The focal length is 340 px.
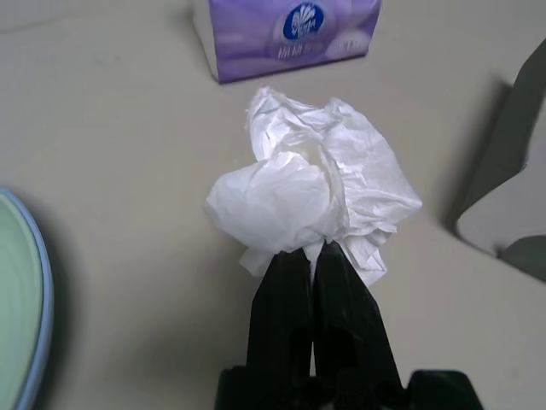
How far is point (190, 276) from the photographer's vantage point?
6.14 inches

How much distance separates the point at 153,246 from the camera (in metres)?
0.164

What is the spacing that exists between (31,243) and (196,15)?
185 mm

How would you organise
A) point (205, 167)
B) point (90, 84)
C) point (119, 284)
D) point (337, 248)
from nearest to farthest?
point (337, 248) < point (119, 284) < point (205, 167) < point (90, 84)

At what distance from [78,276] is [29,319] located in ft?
0.105

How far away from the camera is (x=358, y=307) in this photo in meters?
0.082

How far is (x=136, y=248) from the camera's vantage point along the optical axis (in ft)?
0.534

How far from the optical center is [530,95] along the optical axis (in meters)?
0.166

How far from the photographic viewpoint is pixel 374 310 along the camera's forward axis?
0.082 meters

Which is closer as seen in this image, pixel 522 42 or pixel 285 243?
pixel 285 243

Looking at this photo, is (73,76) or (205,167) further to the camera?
(73,76)

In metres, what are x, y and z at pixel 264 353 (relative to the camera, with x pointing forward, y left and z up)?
(0.072, 0.002, -0.031)

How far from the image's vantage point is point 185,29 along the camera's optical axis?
269 millimetres

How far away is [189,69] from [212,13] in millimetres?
57

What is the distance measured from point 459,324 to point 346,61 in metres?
0.196

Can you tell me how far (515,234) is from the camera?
0.508ft

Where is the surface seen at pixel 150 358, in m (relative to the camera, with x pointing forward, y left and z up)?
(0.136, 0.051, -0.061)

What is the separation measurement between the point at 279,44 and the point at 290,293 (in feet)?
0.605

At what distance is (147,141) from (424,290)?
0.173m

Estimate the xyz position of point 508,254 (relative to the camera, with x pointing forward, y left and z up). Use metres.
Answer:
(0.162, -0.114, -0.022)

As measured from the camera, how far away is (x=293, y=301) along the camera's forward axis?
8.5cm

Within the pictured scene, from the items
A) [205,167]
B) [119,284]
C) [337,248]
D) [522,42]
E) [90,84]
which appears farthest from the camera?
[522,42]

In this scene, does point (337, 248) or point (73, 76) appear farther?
point (73, 76)
